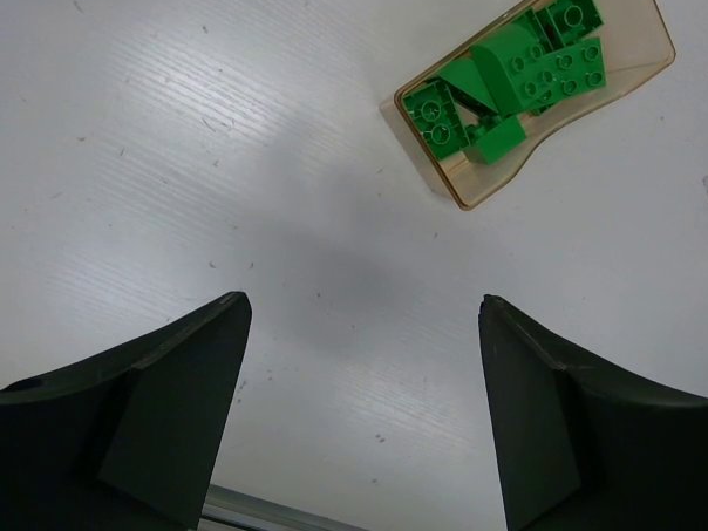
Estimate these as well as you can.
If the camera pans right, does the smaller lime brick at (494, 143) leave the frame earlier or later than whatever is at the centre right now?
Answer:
later
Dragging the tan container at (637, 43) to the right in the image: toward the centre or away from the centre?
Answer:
away from the centre
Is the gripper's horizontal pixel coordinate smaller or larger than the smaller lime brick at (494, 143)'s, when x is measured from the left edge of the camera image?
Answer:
smaller
